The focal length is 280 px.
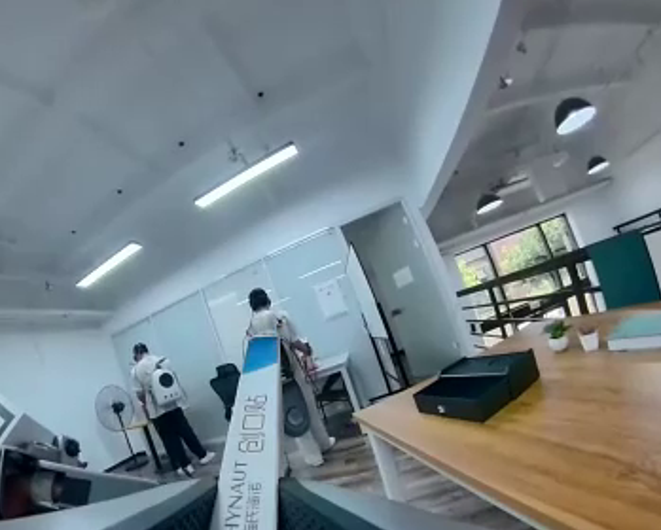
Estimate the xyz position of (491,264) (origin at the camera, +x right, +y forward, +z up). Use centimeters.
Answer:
(397.1, 709.7, 16.0)

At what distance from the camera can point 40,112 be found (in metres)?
1.792

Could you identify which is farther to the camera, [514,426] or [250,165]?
[250,165]

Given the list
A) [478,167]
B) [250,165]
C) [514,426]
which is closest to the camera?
[514,426]

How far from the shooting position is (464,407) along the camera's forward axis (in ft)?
1.990

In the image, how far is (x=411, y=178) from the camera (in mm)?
3888

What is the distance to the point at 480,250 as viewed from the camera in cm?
715.9

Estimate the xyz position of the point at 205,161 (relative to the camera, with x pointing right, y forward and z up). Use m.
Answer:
(-1.519, 3.487, 1.389)

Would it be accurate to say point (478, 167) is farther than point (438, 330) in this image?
Yes

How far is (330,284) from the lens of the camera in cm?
388.8

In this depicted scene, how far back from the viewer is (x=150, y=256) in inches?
168.81

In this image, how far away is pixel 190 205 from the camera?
396.7cm

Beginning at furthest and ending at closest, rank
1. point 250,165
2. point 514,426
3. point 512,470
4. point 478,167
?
1. point 478,167
2. point 250,165
3. point 514,426
4. point 512,470

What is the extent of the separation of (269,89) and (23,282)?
4605mm

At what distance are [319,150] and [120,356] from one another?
4.753 metres

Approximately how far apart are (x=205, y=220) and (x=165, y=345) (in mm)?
2151

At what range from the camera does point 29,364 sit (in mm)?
2563

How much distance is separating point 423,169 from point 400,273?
4.823 ft

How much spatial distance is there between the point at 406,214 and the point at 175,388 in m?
3.574

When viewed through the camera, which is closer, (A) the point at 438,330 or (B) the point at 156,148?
(B) the point at 156,148

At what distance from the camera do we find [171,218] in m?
4.012

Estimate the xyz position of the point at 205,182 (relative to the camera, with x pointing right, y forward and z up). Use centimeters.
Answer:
(-165.2, 376.9, 120.3)

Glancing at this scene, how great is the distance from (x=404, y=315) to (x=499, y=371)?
370.6 cm
